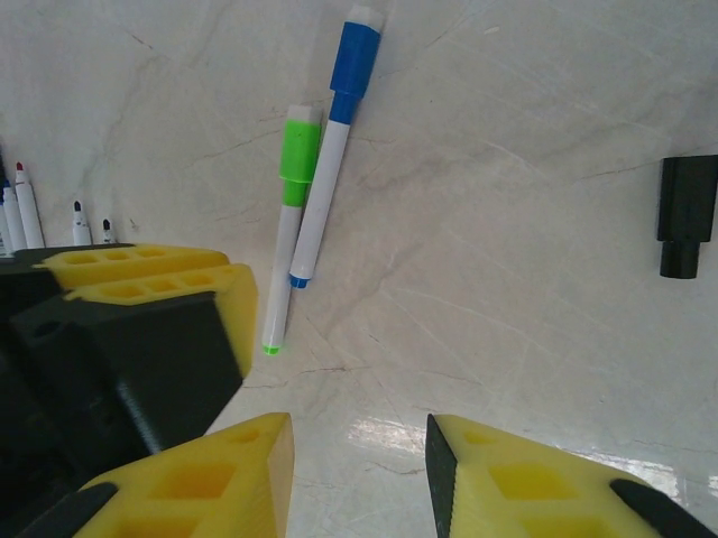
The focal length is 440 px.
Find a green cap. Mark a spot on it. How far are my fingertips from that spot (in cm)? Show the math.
Where the fingertips would meet: at (360, 436), depth: about 9.3 cm
Green cap: at (303, 129), depth: about 17.8 cm
Forward = object depth - fingertip depth = 17.8 - 9.3 = 8.5 cm
Right of the fingertips: about -2.2 cm
Down from the fingertips: about -9.2 cm
Total distance = sqrt(forward^2 + right^2 + down^2) = sqrt(8.5^2 + (-2.2)^2 + (-9.2)^2) = 12.7 cm
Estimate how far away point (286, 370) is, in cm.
21.7
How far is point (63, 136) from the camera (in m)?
0.28
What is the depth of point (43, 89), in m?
0.28
